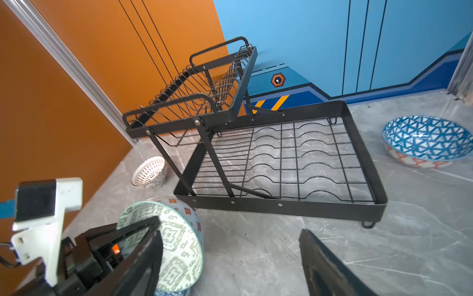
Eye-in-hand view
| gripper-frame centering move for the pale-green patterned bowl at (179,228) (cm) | 7.0 to the left; 12.0 down |
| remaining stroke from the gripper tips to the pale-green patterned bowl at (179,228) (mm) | 99 |
